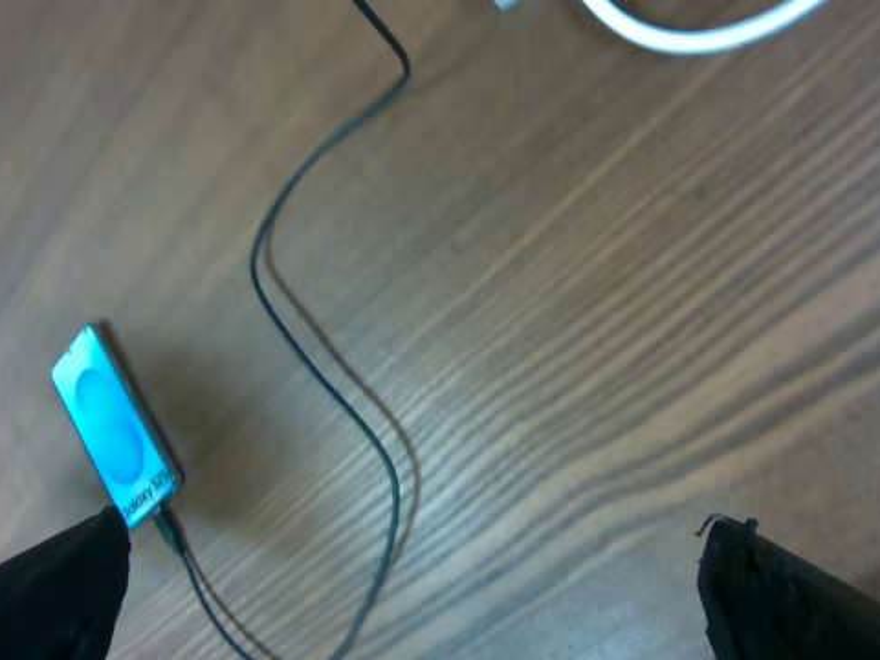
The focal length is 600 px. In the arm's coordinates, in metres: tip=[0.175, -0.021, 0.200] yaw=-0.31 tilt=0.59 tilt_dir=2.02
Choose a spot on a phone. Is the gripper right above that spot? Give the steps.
Phone: at (118, 429)
Going straight down, the gripper lands at: (604, 396)
Gap right in the image: about -0.339 m
Gap up in the image: about -0.043 m
Image right, in the arm's axes = (cos(yaw), sin(yaw)) = (cos(-0.31), sin(-0.31)) = (0.952, -0.305)
Image up, in the arm's axes = (-sin(yaw), cos(yaw)) = (0.305, 0.952)
Move = gap right * image right + gap up * image up = -0.339 * (0.952, -0.305) + (-0.043) * (0.305, 0.952) = (-0.336, 0.062) m
New position = tip + move = (0.175, -0.021) + (-0.336, 0.062) = (-0.161, 0.041) m
Length of the move = sqrt((-0.336)^2 + 0.062^2) = 0.342 m
Lined up (within 0.02 m)? 0.342 >= 0.02, so no
